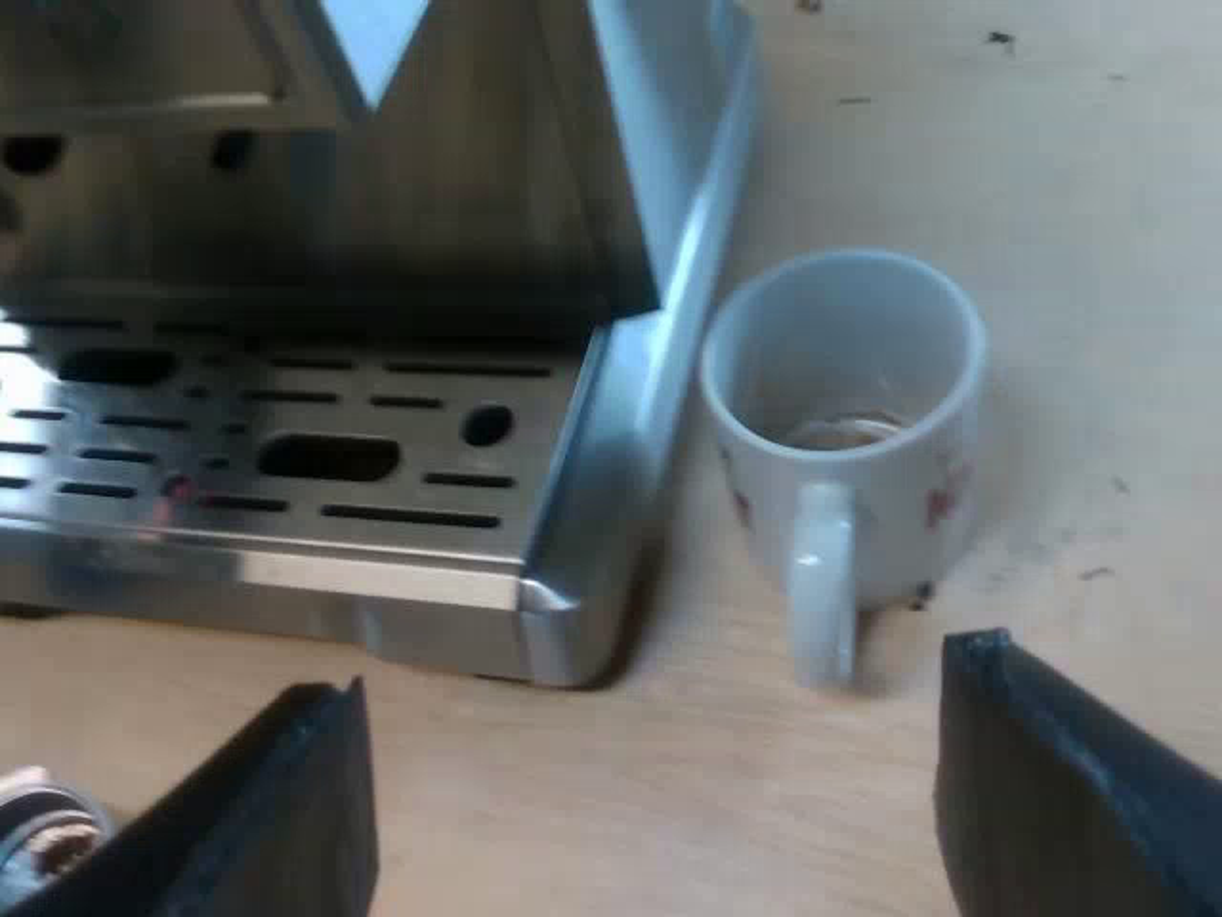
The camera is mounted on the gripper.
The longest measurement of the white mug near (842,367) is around 12 cm.
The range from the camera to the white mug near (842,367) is 39 cm.
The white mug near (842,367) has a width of 8 cm.
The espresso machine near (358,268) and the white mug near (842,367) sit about 19 cm from each other.
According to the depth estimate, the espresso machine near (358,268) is 44 cm from the camera.
